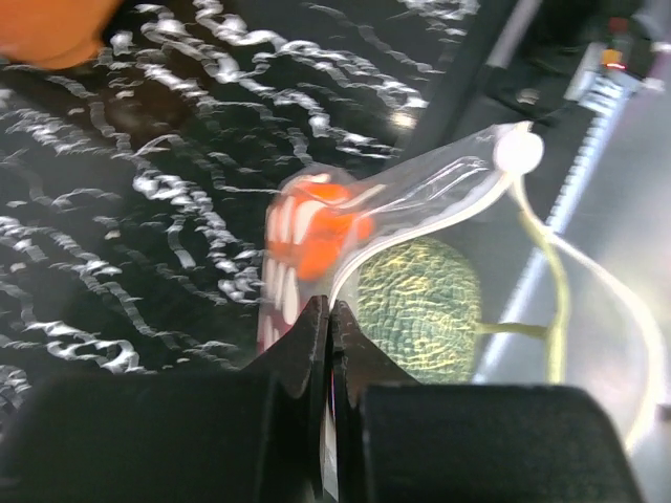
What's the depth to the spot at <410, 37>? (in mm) ~401 millimetres.
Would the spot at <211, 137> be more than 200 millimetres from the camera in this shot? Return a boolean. True
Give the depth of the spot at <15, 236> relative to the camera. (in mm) ~374 millimetres.
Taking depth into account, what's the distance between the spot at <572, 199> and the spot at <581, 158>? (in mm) ~41 millimetres.
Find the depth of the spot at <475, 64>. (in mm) ~400 millimetres.
